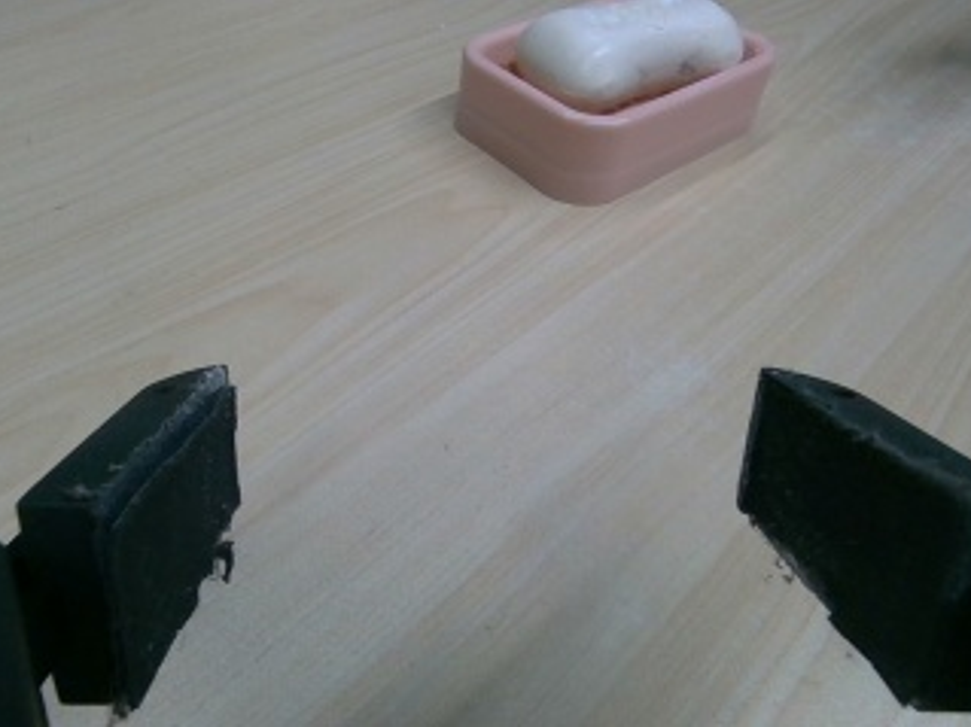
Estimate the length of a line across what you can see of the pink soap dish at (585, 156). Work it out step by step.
Actual size ≈ 12.8 cm
Opposite edges: (457, 107), (749, 123)
Size in pixels = √((749 − 457)² + (123 − 107)²) = 292 px
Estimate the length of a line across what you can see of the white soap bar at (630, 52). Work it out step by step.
Actual size ≈ 9.3 cm
Opposite edges: (518, 69), (741, 37)
Size in pixels = √((741 − 518)² + (69 − 37)²) = 225 px
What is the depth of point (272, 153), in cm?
27.2
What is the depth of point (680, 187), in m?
0.268
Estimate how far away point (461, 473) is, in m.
0.180
